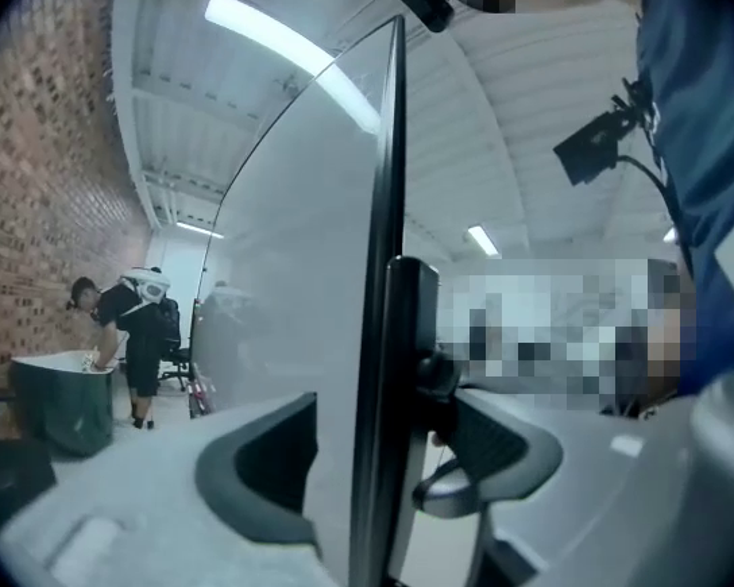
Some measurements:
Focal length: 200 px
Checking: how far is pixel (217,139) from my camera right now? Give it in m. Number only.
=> 1.41
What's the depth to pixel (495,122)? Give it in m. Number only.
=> 1.08
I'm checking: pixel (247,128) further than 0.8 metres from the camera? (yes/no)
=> Yes
